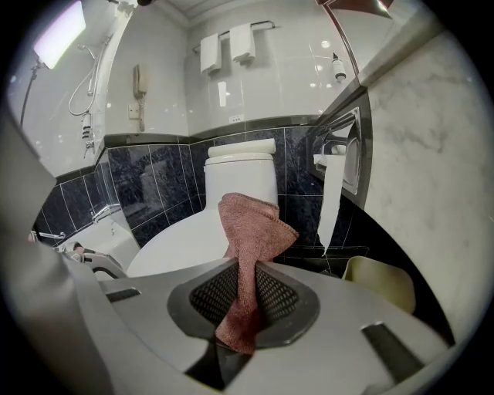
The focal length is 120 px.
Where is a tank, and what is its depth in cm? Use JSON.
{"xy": [249, 174], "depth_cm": 53.6}
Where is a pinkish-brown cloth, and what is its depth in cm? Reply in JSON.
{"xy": [256, 234], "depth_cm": 10.6}
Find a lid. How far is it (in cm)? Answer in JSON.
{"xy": [242, 156], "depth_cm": 51.9}
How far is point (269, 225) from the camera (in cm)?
11.4
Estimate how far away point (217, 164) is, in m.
0.566
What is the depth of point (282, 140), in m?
0.606
